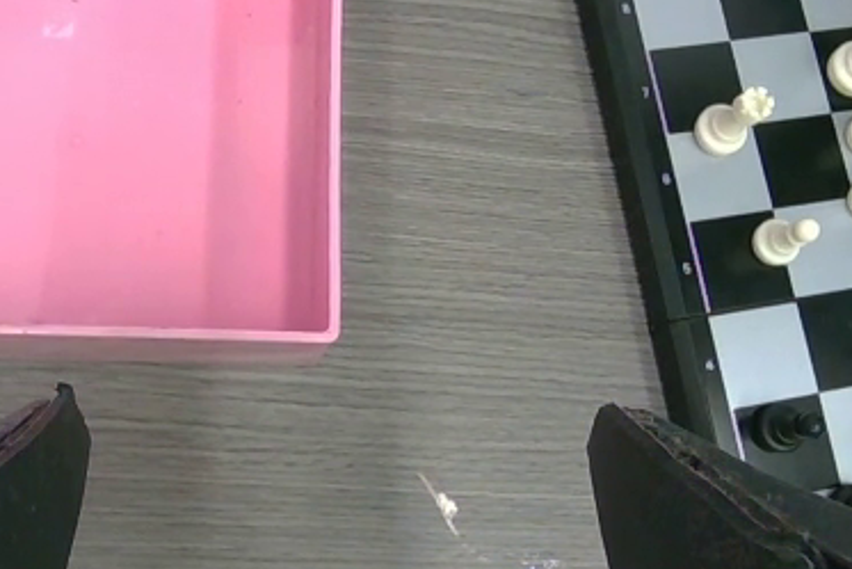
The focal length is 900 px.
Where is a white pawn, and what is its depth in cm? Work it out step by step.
Position in the image: (722, 126)
Edges: (702, 149), (762, 89)
Size in the image = √((762 - 702)² + (149 - 89)²) = 85 px
Physical size ≈ 2.7 cm
Depth = focal length · physical size / size in the image = 900 · 2.7 / 85 = 28.6 cm
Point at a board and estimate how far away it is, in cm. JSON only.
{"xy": [693, 12], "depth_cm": 31.6}
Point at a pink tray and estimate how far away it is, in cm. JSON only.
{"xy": [3, 103], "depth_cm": 29.6}
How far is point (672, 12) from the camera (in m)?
0.315
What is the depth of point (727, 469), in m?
0.109
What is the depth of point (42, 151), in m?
0.295
